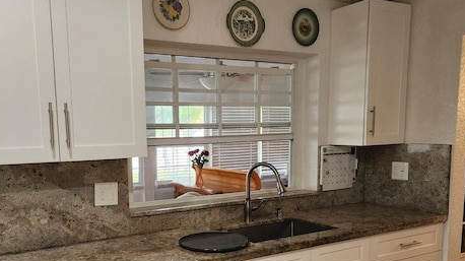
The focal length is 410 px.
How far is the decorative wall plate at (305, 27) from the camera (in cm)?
271.5
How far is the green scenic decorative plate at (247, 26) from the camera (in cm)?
249.6
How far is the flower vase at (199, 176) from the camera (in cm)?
291.8
